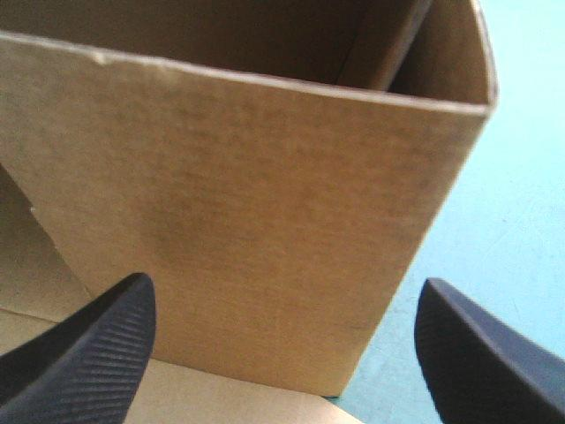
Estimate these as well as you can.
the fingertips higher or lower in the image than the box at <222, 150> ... lower
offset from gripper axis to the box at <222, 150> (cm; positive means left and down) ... [1.3, -5.0]
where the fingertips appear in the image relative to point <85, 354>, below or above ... above
